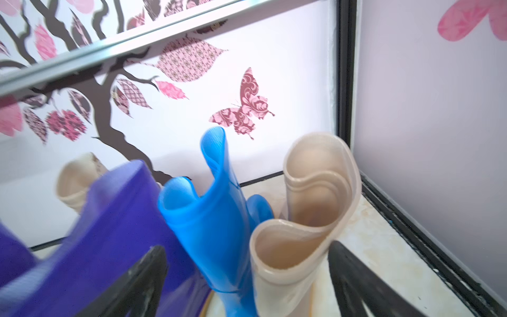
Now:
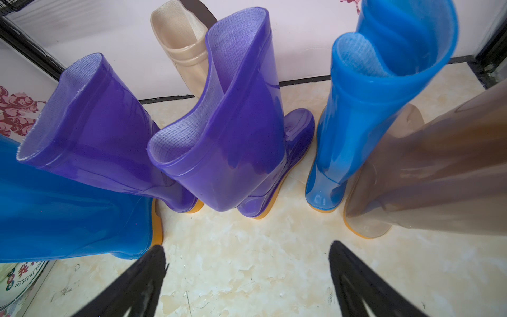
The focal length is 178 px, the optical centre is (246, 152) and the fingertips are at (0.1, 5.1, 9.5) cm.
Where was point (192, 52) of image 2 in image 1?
[82, 198]
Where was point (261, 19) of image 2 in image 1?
[136, 170]
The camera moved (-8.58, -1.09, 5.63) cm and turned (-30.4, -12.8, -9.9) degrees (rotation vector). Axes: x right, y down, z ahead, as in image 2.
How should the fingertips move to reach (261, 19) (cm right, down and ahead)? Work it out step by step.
Match in image 1: (136, 170)
Lens distortion: small
Corrected for the turn = (136, 170) rotated by (30.4, 12.8, 9.9) degrees = (183, 57)
Disparity in x = 183 - 261 = -78 px
Pixels from centre = 183 - 246 = -63 px
Depth = (focal length × move right - pixels from centre × move ahead) / disparity = (178 × (-8.58) - (-63) × 5.63) / (-78) = (-1527.24 - (-354.69)) / (-78) = -1172.55 / (-78) = 15.0 cm
Right of the camera ≈ 1.2 cm
Down from the camera ≈ -10.4 cm
From the fingertips = (right, down, depth) - fingertips = (1.2, -10.4, 15.0) - (0.1, 5.1, 9.5) = (1.1, -15.5, 5.5) cm
Between the fingers? no
